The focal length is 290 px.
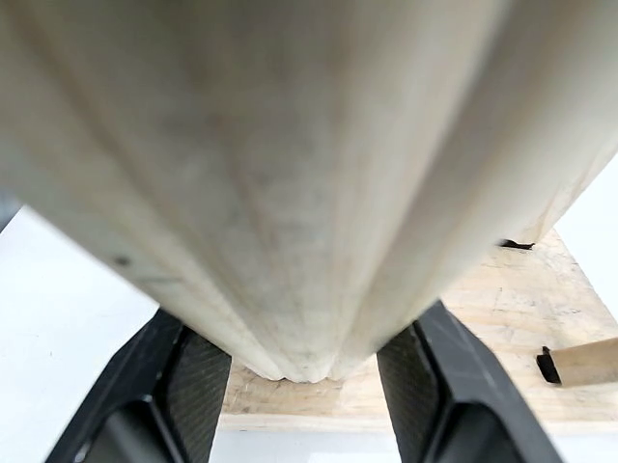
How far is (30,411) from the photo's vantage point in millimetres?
118

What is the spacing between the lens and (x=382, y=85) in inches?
1.17

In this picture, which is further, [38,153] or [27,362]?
[27,362]

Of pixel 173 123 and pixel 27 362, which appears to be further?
pixel 27 362

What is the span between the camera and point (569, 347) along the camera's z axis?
12.8 cm

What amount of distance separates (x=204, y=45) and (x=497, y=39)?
0.027 metres

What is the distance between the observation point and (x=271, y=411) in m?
0.107

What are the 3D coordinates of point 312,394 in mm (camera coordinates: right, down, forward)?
(3, 54, 110)

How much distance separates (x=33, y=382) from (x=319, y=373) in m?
0.127

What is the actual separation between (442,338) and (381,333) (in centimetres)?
1.3

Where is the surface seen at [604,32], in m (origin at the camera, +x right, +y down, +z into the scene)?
(0.032, -0.023, 0.030)

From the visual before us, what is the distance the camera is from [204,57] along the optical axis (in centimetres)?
2.8

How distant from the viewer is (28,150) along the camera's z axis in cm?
3.3

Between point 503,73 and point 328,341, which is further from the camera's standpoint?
point 328,341

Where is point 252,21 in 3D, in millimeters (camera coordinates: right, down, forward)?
(-5, -21, 27)

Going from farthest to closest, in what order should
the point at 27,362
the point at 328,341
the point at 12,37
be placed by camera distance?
the point at 27,362 > the point at 328,341 > the point at 12,37

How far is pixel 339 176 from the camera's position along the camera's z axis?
0.118ft

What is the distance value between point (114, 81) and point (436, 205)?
41 millimetres

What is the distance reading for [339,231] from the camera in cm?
4.3

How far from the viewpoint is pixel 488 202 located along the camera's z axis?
0.042m

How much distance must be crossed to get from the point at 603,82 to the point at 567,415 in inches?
5.56

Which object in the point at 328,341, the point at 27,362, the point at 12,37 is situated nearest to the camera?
the point at 12,37
